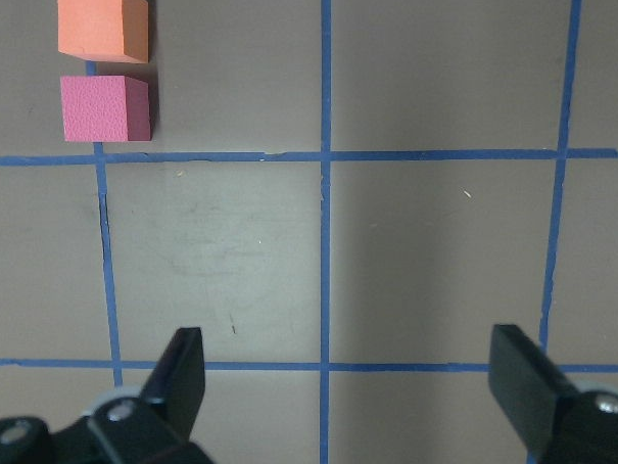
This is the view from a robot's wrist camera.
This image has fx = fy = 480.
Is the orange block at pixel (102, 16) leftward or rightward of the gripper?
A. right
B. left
B

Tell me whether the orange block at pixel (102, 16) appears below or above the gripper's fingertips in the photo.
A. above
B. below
A

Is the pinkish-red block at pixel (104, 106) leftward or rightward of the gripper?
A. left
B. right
A

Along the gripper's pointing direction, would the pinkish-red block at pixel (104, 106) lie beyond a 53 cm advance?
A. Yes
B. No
B

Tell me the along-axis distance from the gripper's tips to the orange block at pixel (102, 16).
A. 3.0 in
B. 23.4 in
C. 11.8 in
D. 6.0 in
C

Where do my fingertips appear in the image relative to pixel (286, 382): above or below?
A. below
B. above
B

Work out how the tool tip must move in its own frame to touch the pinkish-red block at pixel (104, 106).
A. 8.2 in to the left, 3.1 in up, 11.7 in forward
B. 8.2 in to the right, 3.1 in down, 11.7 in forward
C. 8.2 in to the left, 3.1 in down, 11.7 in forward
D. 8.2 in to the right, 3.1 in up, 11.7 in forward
A

